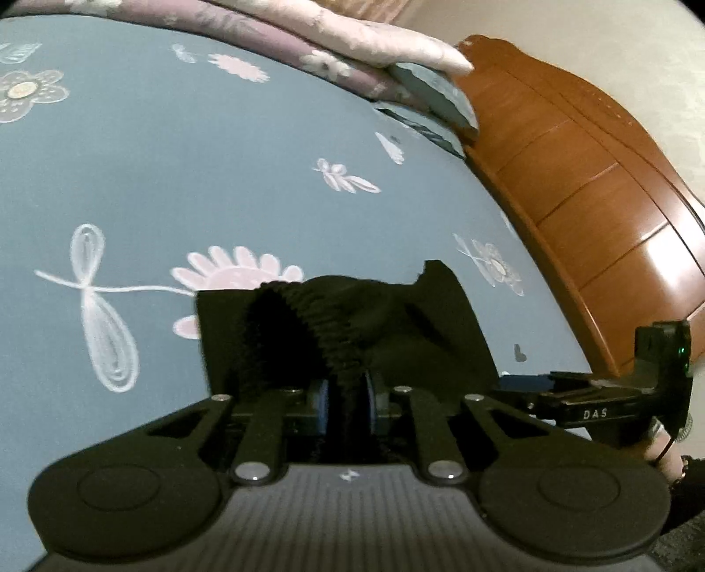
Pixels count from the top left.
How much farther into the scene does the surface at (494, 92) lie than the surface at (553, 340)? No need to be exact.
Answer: About 47 cm
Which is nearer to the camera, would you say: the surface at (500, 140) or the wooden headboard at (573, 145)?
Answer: The wooden headboard at (573, 145)
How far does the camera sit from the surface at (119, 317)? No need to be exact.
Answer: About 19 cm
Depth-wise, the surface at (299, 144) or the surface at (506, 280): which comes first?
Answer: The surface at (299, 144)
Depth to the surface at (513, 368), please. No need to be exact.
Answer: About 46 cm
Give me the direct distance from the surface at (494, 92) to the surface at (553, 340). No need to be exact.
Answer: About 110 cm
